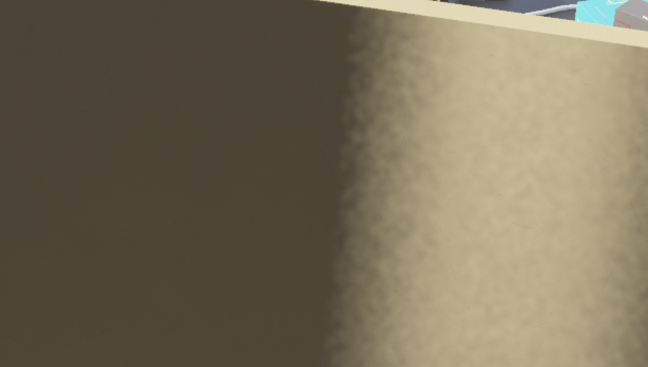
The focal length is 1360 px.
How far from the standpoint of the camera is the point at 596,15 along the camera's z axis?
1692 mm

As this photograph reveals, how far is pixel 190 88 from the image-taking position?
0.932 m

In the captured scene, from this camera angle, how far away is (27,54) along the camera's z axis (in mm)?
955

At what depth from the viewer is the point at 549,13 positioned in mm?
1846

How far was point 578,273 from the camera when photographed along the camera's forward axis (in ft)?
3.049

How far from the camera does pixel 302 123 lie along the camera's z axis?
3.027 feet

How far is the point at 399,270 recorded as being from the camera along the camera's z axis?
973mm

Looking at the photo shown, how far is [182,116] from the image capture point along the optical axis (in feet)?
3.111

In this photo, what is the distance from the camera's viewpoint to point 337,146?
92.5cm
